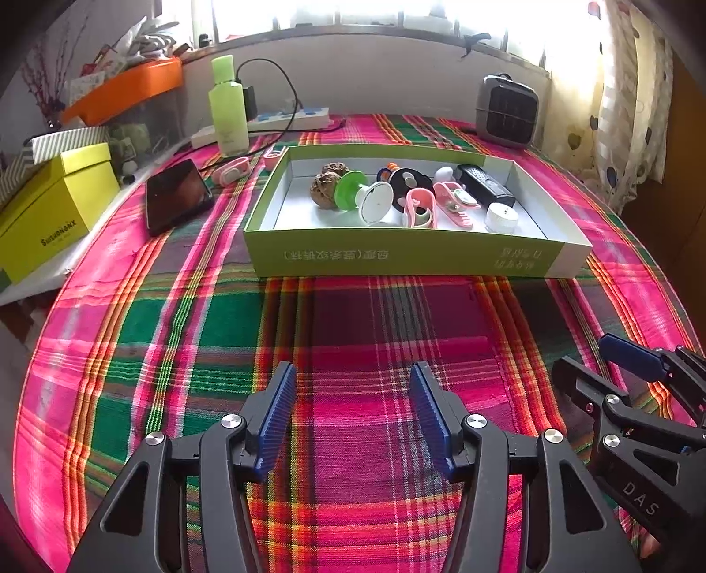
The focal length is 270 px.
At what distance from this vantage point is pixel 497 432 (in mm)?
68

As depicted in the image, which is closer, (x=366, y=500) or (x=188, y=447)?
(x=188, y=447)

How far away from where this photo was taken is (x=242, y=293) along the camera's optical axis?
15.9 cm

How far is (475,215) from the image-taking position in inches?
8.37

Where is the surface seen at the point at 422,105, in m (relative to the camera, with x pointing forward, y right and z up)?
(0.513, 0.168, 0.466)

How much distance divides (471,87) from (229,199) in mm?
635

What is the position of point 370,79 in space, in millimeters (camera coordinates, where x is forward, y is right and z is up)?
(466, 40, 497)

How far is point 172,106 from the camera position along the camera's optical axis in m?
0.393

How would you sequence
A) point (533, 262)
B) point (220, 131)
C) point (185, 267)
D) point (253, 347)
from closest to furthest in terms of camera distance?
1. point (253, 347)
2. point (533, 262)
3. point (185, 267)
4. point (220, 131)

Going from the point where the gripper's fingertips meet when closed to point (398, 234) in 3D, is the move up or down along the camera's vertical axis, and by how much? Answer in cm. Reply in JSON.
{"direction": "up", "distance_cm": 6.9}

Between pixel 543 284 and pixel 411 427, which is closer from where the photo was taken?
pixel 411 427

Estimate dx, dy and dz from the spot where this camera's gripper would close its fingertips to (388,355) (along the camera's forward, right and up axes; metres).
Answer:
(0.003, 0.018, 0.007)

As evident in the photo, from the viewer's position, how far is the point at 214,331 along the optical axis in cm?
14.2

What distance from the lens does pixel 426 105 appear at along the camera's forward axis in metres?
0.514

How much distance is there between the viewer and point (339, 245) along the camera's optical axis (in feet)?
0.476

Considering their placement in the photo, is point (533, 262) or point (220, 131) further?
point (220, 131)

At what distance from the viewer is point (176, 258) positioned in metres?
0.184

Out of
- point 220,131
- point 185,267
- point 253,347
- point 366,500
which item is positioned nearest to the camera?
point 366,500

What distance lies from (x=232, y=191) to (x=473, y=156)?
0.835ft

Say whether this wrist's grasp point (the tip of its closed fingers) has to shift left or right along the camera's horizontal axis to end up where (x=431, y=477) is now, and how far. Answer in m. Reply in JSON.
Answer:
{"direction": "right", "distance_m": 0.034}

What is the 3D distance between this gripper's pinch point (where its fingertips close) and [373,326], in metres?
0.027

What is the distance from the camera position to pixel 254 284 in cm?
16.3

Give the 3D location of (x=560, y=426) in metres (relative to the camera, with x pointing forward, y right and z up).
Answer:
(0.101, 0.110, -0.067)

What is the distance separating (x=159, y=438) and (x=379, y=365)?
0.102 metres

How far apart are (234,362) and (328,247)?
8.0 cm

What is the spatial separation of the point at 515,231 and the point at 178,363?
269 millimetres

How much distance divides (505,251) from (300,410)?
0.148 m
